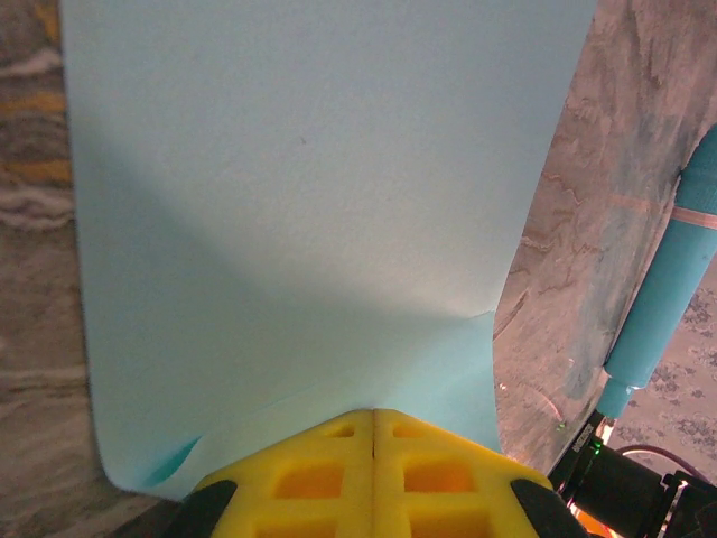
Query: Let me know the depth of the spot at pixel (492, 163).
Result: It's roughly 9.7 cm from the lens.
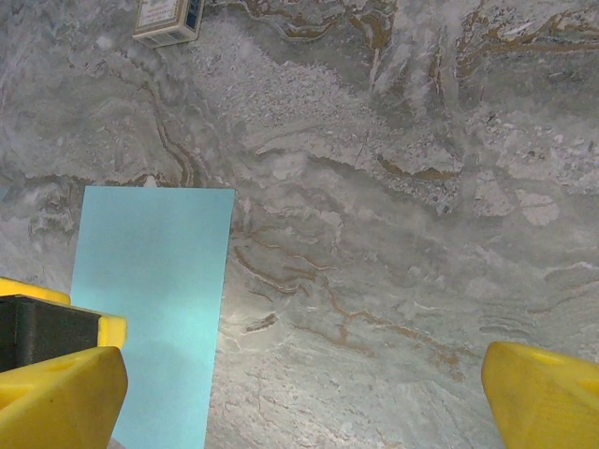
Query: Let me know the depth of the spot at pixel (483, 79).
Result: It's roughly 15.8 cm from the lens.
